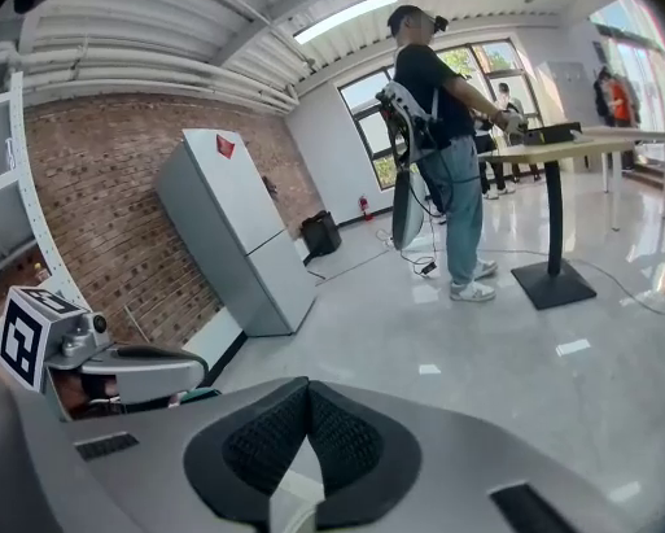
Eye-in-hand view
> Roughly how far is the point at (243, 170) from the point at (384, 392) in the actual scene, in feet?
About 5.0 ft.
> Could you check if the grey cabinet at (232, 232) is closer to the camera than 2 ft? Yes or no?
No
